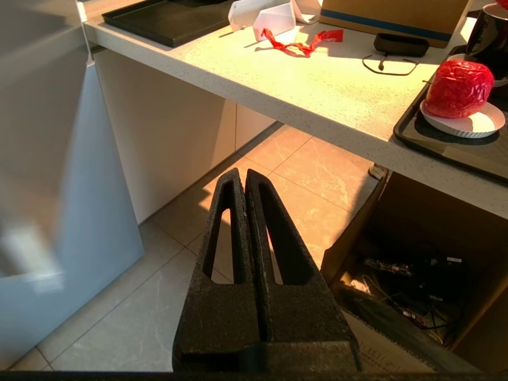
more distant: the dark tray at <172, 21> or the cardboard box at <426, 19> = The dark tray
depth of the red fruit at <461, 86> = 445 millimeters
estimated width of the red fruit at <461, 86> = 72 millimeters
